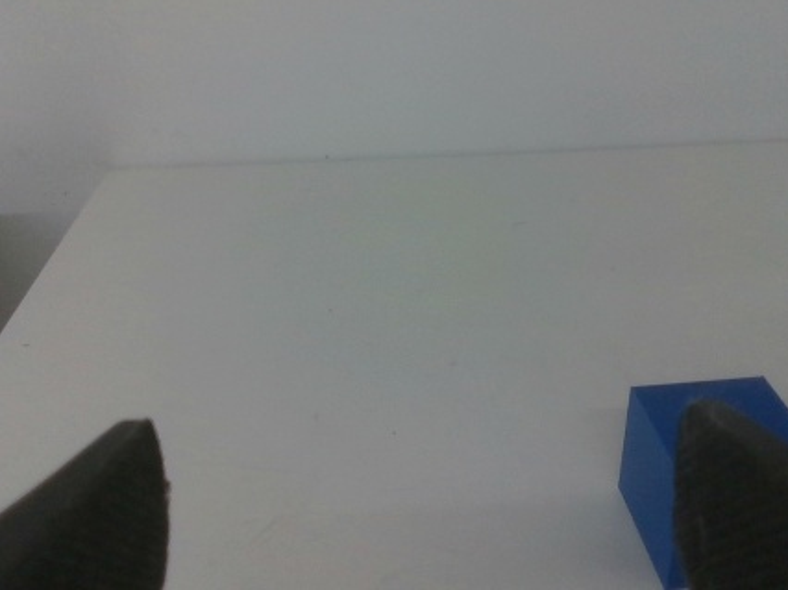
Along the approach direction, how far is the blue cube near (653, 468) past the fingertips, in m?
0.149 metres
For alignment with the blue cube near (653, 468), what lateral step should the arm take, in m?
Right 0.086 metres
